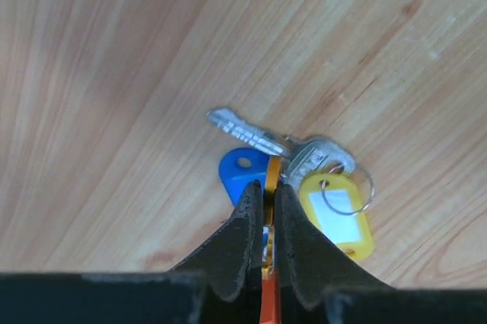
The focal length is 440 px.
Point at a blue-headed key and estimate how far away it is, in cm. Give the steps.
Position in the image: (240, 170)
Edge pixels: (221, 183), (268, 160)
Size in the image = sqrt((268 - 221)^2 + (183 - 160)^2) = 52 px
Physical size ≈ 2.0 cm
Distance = focal length * physical size / size in the image = 440 * 2.0 / 52 = 16.9 cm
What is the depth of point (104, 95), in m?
0.15
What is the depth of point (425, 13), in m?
0.12
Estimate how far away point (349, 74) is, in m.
0.14
